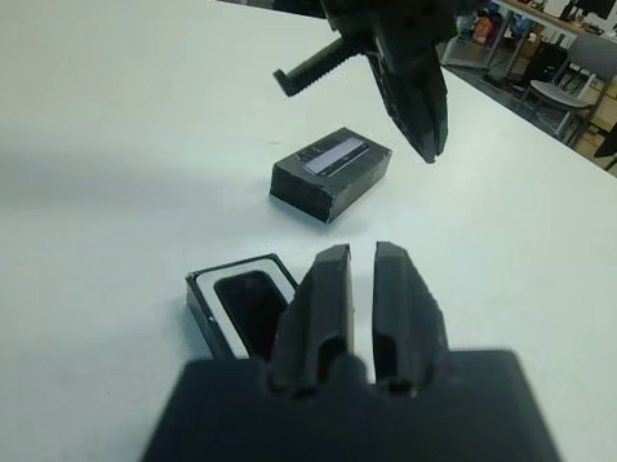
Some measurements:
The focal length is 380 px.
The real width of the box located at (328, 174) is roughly 58 mm.
